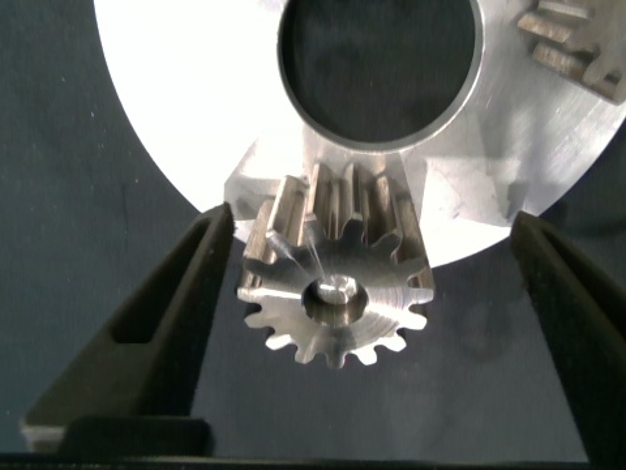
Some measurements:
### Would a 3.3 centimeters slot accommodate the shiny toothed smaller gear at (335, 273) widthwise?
no

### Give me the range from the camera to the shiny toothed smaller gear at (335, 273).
4.2 inches

